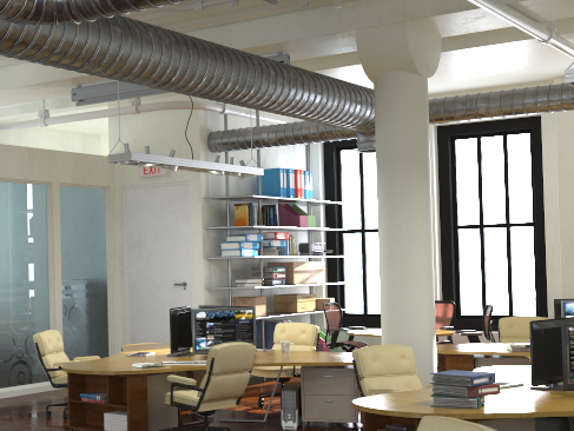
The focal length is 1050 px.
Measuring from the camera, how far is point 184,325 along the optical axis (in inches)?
479

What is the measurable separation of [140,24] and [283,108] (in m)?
2.74

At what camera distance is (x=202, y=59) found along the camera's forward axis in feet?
30.7

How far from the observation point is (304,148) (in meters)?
19.0

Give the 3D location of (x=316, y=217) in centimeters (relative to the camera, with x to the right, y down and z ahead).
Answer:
(47, 3, 1901)

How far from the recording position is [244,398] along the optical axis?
14.2 m

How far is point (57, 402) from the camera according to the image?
13.5 m

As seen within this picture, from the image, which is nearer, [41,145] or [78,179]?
[78,179]

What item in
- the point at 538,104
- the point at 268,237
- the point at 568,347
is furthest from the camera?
the point at 268,237

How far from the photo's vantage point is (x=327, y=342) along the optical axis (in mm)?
18290

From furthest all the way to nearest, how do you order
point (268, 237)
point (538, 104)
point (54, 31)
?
point (268, 237) → point (538, 104) → point (54, 31)

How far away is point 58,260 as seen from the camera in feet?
49.3

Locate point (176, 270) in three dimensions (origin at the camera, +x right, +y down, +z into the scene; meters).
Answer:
(-1.62, 0.82, 15.93)

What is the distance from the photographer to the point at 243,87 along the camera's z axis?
10.1 metres

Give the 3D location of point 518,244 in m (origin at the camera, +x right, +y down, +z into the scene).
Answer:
(4.63, 0.62, 24.21)

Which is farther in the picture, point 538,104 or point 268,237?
point 268,237

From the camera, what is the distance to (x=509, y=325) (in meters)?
15.0

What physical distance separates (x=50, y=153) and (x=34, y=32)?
7.83 metres

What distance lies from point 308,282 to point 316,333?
3.77 meters

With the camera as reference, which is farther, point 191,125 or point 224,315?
point 191,125

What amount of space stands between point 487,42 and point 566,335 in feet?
18.5

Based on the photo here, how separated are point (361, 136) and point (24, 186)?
182 inches

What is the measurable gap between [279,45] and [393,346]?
142 inches
